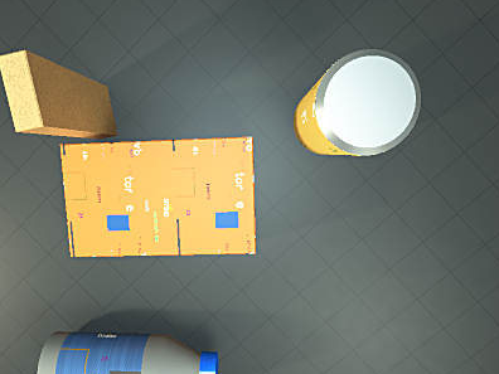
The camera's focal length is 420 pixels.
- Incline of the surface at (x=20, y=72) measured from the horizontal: 1 degree
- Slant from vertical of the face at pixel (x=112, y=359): 49 degrees
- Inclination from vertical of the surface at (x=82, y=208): 90 degrees
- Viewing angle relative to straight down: 5 degrees
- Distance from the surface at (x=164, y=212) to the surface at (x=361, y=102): 0.164 meters
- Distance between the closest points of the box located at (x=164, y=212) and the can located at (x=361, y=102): 0.034 meters
